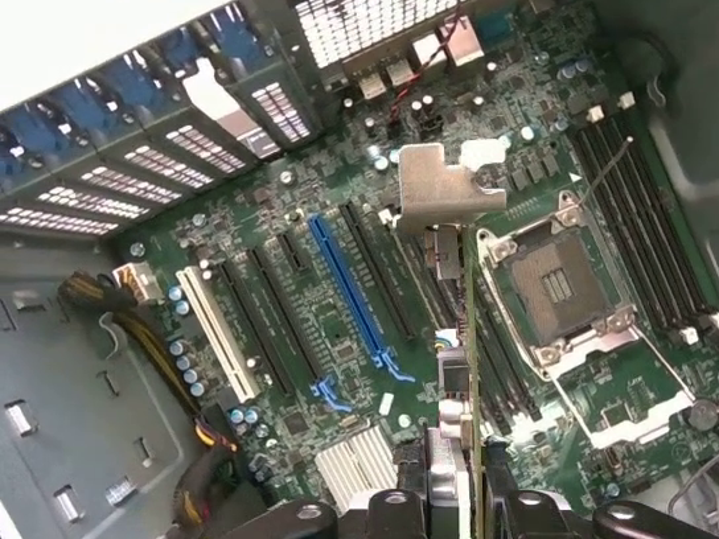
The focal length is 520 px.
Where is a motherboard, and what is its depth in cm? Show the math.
Location: (331, 308)
Opposite edges: (230, 421), (672, 197)
Size in the image = √((672 - 230)² + (421 - 197)²) = 496 px
True size ≈ 30.3 cm
Distance from the camera = focal length × true size / size in the image = 520 × 30.3 / 496 = 31.8 cm
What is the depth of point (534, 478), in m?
0.329
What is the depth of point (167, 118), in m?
0.204
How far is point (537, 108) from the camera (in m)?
0.315
